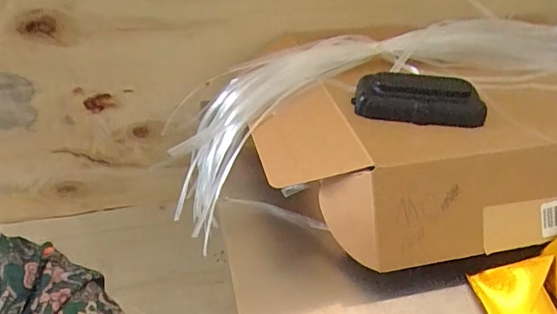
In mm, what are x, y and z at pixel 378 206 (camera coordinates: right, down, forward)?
(76, 38, 356)

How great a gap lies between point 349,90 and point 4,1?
327 millimetres

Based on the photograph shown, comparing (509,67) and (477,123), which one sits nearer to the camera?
(477,123)

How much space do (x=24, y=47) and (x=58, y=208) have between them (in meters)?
0.246

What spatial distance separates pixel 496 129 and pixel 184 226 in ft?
1.614

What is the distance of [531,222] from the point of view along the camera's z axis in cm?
38.4

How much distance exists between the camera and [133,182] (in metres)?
0.640

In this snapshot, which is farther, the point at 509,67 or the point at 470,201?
the point at 509,67

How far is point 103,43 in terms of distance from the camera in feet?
1.814

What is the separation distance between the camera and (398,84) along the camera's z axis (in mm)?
393

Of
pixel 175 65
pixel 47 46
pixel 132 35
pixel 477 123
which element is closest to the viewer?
pixel 477 123

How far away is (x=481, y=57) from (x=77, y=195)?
0.525 metres

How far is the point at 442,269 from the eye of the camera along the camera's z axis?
1.255 feet

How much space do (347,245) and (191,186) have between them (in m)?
0.215

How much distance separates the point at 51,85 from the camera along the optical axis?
1.664 feet

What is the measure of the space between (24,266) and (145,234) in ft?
1.438

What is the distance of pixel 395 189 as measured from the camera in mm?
357

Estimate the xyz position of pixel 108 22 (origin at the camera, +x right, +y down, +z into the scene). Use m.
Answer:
(-0.181, -0.143, 0.495)

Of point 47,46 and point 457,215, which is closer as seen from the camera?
point 457,215

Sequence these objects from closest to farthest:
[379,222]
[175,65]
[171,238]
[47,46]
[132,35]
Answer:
[379,222], [47,46], [132,35], [175,65], [171,238]

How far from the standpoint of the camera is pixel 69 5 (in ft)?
1.467

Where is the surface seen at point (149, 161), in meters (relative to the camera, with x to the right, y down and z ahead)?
(-0.173, 0.006, 0.622)

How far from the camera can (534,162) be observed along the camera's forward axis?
37.9 cm
